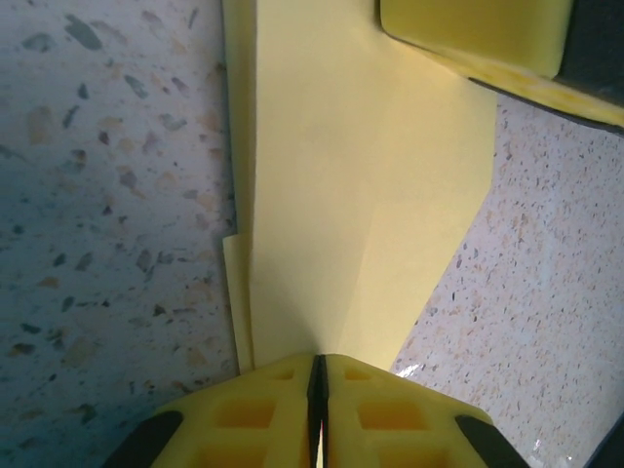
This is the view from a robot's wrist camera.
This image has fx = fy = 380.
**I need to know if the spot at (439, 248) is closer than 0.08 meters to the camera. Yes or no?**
No

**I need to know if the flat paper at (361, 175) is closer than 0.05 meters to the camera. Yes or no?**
No

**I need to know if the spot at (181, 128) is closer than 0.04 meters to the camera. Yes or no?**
No

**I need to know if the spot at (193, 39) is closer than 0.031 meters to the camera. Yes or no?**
No

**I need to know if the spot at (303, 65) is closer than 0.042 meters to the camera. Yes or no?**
No

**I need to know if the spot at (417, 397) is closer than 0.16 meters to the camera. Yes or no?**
Yes

